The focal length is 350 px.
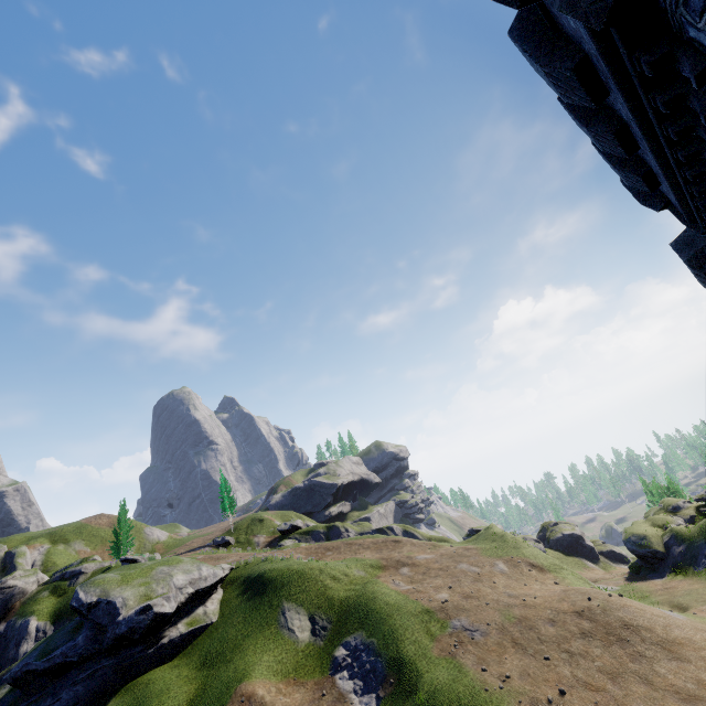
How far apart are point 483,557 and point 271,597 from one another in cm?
1775

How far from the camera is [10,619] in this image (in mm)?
35906

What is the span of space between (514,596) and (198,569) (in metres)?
26.3

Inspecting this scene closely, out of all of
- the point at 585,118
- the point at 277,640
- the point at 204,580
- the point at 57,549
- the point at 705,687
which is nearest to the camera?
the point at 585,118

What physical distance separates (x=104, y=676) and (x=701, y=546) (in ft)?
147

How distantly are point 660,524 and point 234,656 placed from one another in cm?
3918

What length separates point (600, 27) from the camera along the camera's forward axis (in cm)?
406

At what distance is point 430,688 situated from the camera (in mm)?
17312

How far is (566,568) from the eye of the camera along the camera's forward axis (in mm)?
27531

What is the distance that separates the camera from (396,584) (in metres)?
28.6

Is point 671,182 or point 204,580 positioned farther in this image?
point 204,580

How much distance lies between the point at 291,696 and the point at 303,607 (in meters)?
6.66

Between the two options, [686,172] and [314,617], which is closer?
[686,172]

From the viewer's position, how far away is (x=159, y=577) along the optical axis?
96.0 ft

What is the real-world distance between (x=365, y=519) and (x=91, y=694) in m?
53.0

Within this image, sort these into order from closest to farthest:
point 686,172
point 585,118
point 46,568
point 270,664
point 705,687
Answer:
point 686,172 → point 585,118 → point 705,687 → point 270,664 → point 46,568

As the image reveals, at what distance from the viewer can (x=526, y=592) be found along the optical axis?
23.0 metres

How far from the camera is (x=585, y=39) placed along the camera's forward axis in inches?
204

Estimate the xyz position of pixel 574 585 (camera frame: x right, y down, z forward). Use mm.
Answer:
(15086, 15839, 24078)

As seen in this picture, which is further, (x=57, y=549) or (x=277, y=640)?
(x=57, y=549)

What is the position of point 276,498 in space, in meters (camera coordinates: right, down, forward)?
(-15.79, 29.87, 72.69)

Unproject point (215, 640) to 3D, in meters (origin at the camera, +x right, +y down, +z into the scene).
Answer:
(-10.36, 21.67, 26.62)

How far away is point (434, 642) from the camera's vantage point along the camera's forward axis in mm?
20578
